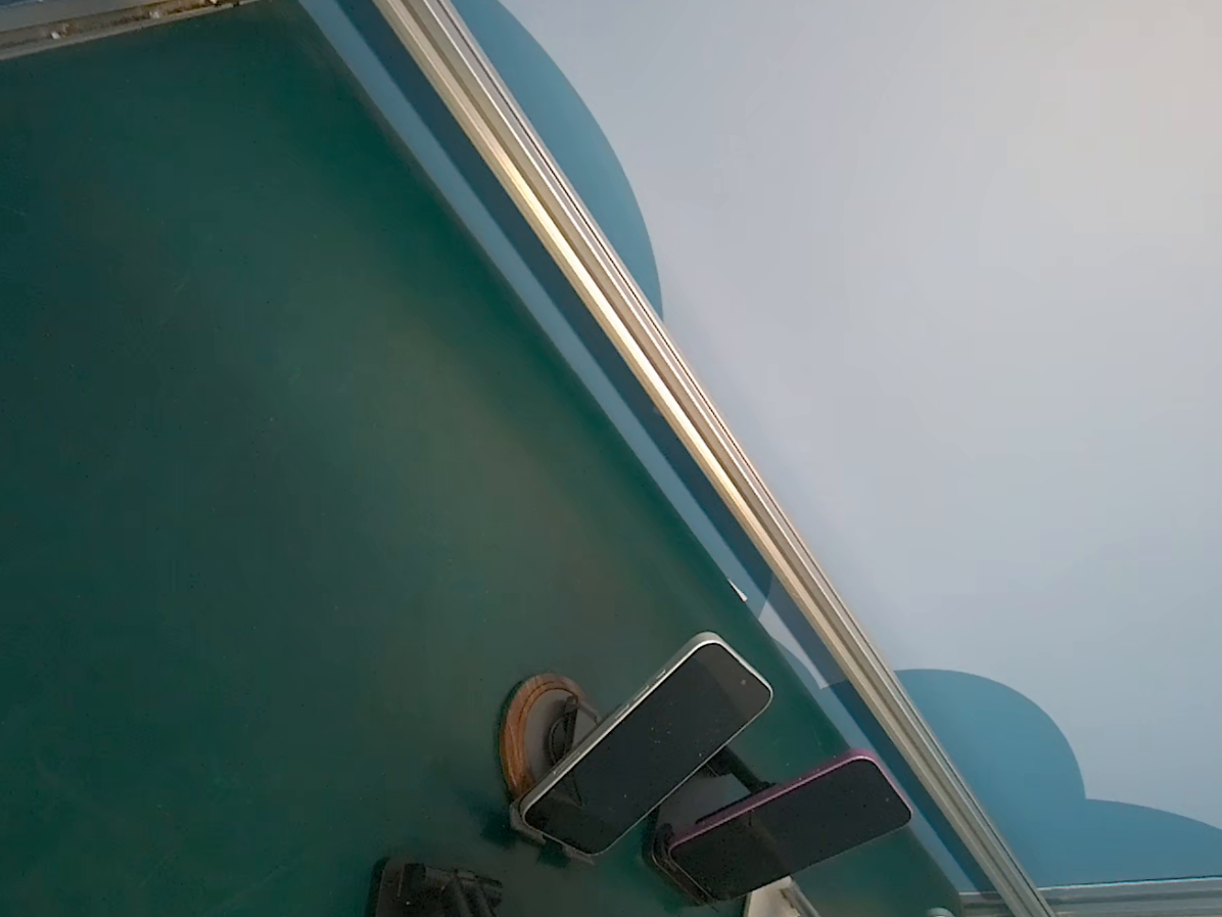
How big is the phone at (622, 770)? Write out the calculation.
Actual size ≈ 14.5 cm
Opposite edges: (545, 841), (743, 661)
Size in the image = √((743 − 545)² + (841 − 661)²) = 268 px
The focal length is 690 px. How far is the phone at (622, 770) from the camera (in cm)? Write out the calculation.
Distance from the camera = focal length × actual size / size in the image = 690 × 14.5 / 268 = 37.3 cm
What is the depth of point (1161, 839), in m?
0.71
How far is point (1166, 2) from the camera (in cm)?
34.6
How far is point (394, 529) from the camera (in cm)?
38.2
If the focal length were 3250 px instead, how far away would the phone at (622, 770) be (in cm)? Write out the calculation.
Distance from the camera = focal length × actual size / size in the image = 3250 × 14.5 / 268 = 175.8 cm
